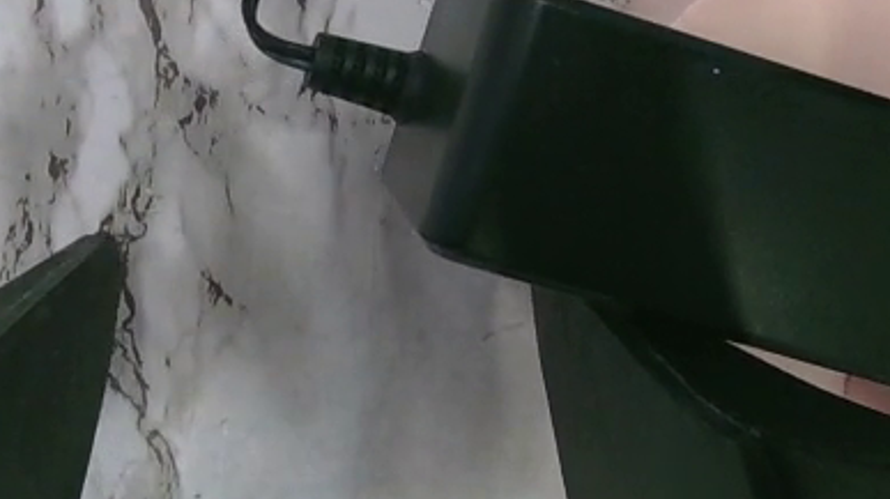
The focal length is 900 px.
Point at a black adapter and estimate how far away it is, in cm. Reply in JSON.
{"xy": [582, 148], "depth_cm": 9.1}
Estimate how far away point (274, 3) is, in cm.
16.1
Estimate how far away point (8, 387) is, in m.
0.102
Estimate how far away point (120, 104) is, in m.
0.161
